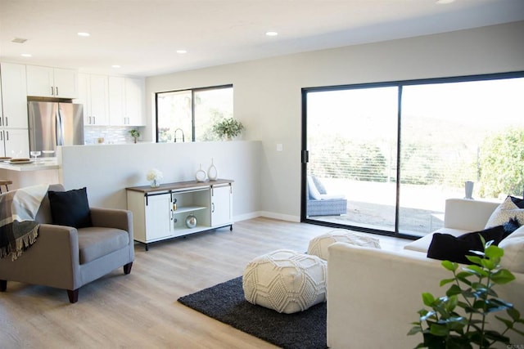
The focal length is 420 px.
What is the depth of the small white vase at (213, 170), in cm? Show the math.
Edges: (212, 158), (212, 180)
Real size ≈ 31.5 cm
Apparent size = 180 − 158 = 22 px
Depth = focal length × real size / apparent size = 420 × 31.5 / 22 = 601.4 cm
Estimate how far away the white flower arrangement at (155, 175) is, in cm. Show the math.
Edges: (145, 175), (163, 175)
Real size ≈ 20.9 cm
Apparent size = 163 − 145 = 18 px
Depth = focal length × real size / apparent size = 420 × 20.9 / 18 = 487.7 cm
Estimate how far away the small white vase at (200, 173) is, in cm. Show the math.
Edges: (201, 163), (201, 182)
Real size ≈ 24.9 cm
Apparent size = 182 − 163 = 19 px
Depth = focal length × real size / apparent size = 420 × 24.9 / 19 = 550.4 cm
